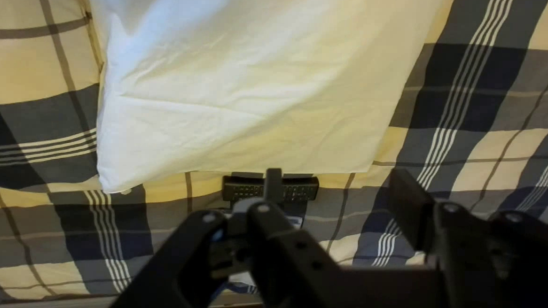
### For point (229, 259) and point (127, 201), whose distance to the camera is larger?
Point (127, 201).

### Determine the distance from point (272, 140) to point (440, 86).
308 mm.

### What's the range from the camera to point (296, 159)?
616 mm.

